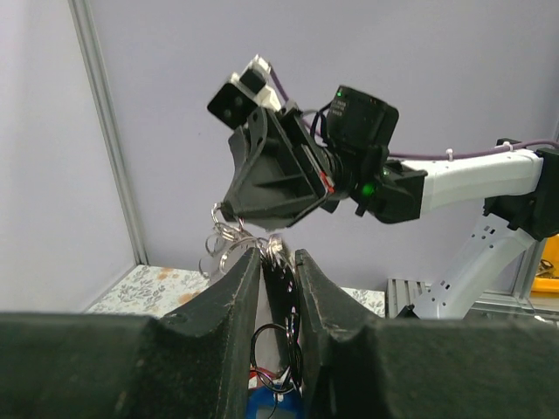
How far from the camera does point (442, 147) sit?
729mm

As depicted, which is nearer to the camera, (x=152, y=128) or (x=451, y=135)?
(x=451, y=135)

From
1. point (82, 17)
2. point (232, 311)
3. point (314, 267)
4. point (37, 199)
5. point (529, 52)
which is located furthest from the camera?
point (82, 17)

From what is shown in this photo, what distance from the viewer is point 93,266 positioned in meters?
0.879

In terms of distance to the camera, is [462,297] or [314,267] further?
[462,297]

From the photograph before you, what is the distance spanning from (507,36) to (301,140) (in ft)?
1.910

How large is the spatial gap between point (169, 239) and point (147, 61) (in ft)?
1.589

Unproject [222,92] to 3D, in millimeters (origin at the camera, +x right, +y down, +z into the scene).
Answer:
(-57, -116, 324)

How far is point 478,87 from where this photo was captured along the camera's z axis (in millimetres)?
670

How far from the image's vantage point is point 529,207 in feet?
1.481

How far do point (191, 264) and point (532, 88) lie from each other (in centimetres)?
93.0

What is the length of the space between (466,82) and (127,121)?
31.46 inches

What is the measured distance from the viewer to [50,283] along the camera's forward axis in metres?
0.759

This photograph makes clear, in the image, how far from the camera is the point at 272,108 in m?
0.318

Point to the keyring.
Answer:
[281,278]

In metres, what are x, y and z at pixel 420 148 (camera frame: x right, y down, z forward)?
(0.305, -0.143, 0.741)

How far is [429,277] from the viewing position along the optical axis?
864 millimetres

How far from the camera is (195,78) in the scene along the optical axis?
79.1 centimetres
